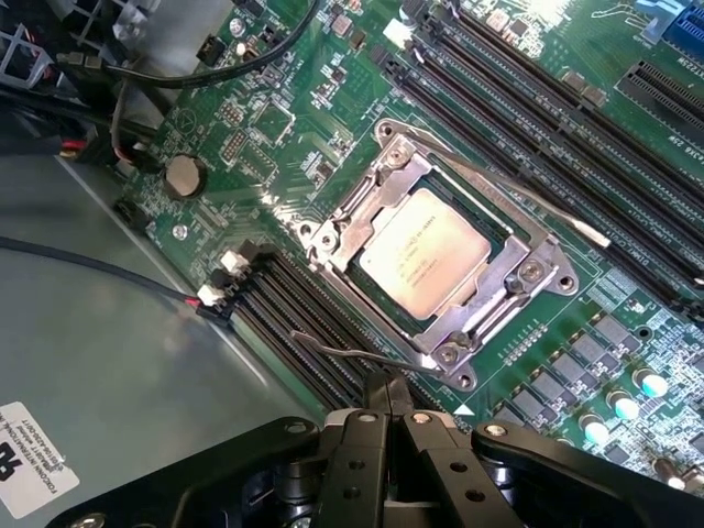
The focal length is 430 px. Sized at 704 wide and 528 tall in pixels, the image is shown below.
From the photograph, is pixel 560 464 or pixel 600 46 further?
pixel 600 46

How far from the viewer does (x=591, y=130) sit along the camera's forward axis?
154 mm

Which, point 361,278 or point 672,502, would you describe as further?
point 361,278

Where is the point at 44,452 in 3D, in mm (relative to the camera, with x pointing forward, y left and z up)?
(116, 83, -50)

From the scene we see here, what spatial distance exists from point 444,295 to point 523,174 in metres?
0.054

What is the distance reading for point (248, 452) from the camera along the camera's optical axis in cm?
9.2

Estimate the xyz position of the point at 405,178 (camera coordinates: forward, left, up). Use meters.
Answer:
(0.173, -0.022, 0.036)

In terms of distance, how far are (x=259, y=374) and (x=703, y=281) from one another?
179mm

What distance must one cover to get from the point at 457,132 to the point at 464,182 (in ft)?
0.065

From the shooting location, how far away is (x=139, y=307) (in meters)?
0.187

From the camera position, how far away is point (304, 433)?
0.099m

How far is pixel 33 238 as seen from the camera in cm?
17.4

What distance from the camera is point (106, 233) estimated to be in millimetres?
210

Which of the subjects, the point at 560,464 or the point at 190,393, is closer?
the point at 560,464

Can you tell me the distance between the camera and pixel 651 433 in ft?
0.521

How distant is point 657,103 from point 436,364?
124mm

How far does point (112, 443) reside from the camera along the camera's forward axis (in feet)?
0.430

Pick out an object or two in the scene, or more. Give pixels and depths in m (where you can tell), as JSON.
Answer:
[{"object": "thin wire lever", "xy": [364, 354]}, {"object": "green motherboard", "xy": [275, 121], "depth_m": 0.198}, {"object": "cpu", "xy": [424, 250], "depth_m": 0.172}]
